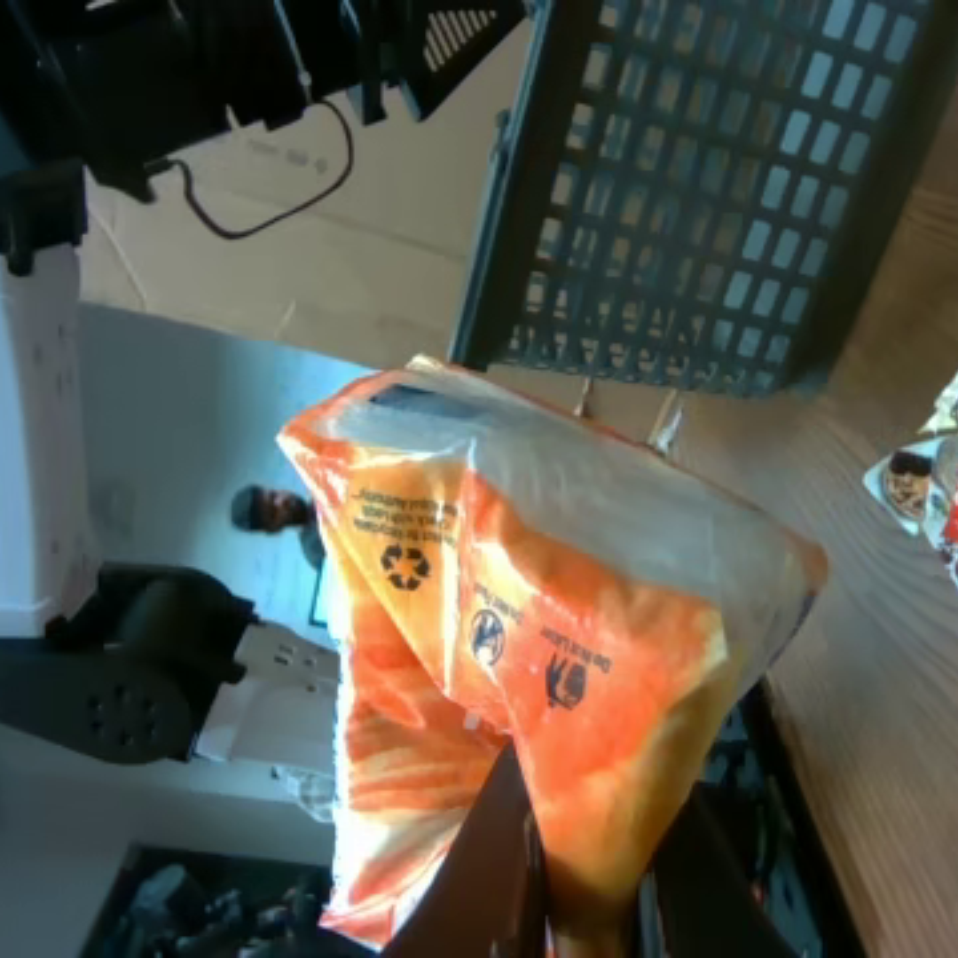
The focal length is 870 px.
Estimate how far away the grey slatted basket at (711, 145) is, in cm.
59.8
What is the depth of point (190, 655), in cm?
44.0
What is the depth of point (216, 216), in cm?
86.4
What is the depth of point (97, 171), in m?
0.349
